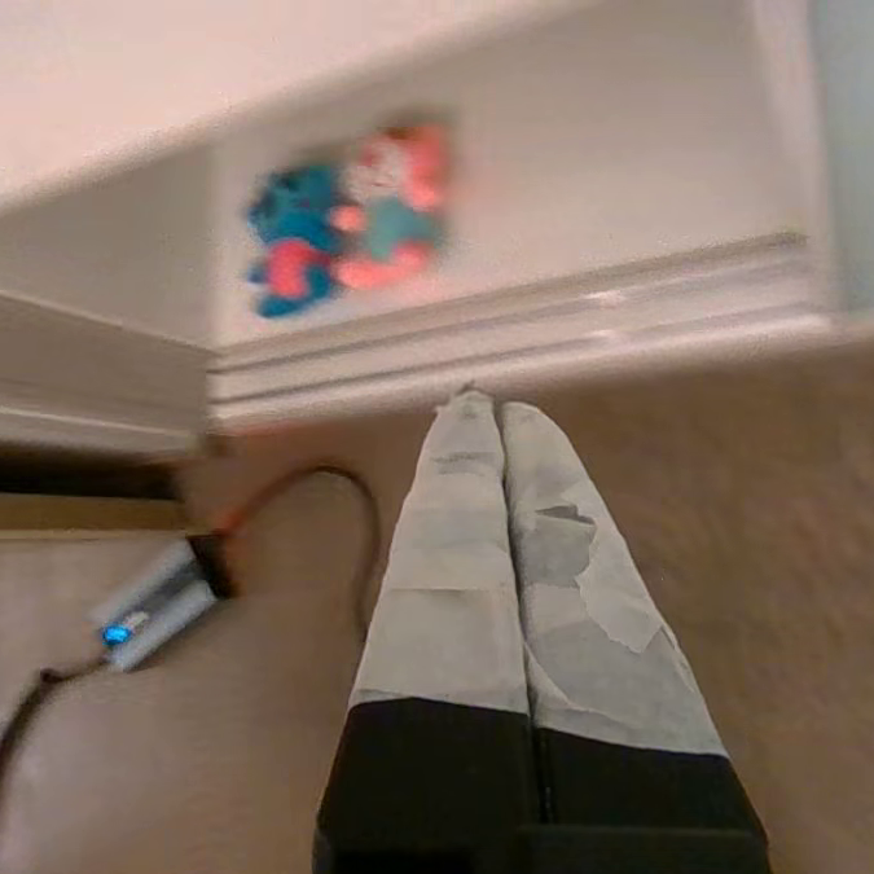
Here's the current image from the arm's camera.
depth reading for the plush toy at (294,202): 996 mm
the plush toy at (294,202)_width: 99 mm
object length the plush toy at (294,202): 170 mm
